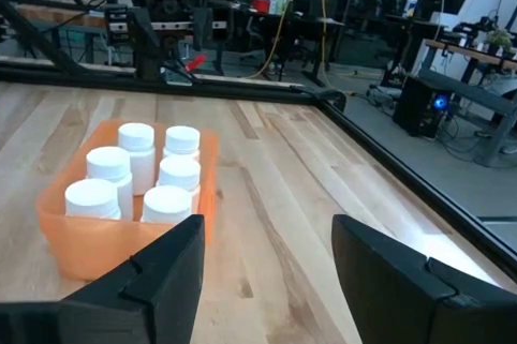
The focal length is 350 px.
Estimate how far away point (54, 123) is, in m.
0.508
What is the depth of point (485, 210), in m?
2.041
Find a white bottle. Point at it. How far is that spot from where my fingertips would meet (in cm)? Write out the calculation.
Where the fingertips would meet: pixel (276, 235), depth ≈ 10.9 cm
White bottle: pixel (134, 138), depth ≈ 33.5 cm
Ahead = object depth - fingertip depth = 33.5 - 10.9 = 22.6 cm
Right of the fingertips ≈ -11.5 cm
Down from the fingertips ≈ -5.5 cm
Distance = √(ahead² + right² + down²) = √(22.6² + (-11.5)² + (-5.5)²) = 25.9 cm
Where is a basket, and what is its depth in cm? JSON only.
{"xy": [93, 243], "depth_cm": 23.8}
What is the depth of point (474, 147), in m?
2.926
